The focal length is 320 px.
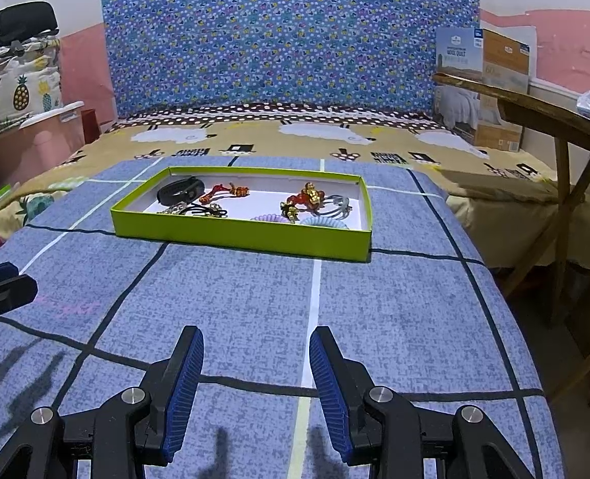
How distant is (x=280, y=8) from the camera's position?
47.17 inches

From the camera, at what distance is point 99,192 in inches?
17.02

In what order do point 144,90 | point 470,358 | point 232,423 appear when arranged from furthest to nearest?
point 144,90 > point 470,358 > point 232,423

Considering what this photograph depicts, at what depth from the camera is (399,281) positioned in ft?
0.887

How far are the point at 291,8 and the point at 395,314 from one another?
1.504m

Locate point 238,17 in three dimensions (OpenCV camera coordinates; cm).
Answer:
(-23.0, -106.8, 121.3)

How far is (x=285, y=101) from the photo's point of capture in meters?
1.453

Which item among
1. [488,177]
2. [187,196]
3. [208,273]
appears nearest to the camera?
[208,273]

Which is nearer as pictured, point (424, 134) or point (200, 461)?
point (200, 461)

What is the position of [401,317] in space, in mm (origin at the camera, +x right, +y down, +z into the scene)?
(85, 60, 232)

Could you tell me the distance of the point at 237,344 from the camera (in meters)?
0.205

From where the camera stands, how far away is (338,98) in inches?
56.97

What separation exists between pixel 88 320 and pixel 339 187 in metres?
0.333

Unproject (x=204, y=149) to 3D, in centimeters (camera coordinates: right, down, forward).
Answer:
(-25.4, -26.3, 85.8)

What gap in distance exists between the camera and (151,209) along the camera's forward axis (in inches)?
14.88

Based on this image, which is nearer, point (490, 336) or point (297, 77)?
point (490, 336)

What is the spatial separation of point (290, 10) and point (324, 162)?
116.0cm

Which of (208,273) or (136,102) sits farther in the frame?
(136,102)

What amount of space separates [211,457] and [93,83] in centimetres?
183.0

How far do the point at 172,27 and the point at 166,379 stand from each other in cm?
166.8

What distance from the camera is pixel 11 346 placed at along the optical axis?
6.52 inches

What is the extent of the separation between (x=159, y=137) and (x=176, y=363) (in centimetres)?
111.2

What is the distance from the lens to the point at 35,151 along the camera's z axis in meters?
0.843
